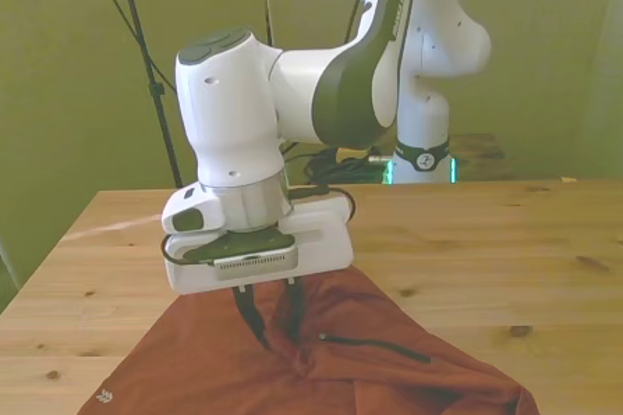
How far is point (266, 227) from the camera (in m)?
0.559
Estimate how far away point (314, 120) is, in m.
0.530
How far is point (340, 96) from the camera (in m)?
0.504
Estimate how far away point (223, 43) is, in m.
0.480
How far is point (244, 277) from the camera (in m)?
0.594
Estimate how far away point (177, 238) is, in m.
0.555
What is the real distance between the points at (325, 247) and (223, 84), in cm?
20.2
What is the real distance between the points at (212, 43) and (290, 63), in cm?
8.7
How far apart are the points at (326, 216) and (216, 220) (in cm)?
11.2
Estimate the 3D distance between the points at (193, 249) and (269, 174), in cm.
12.4
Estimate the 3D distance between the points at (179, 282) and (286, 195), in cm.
15.2
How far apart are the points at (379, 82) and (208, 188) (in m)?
0.193
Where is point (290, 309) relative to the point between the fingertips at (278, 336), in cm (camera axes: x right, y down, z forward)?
1.8, -3.6, -2.9
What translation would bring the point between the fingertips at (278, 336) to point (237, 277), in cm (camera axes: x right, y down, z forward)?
-3.7, -7.6, -6.3
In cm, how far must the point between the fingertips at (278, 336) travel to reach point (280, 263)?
11.3
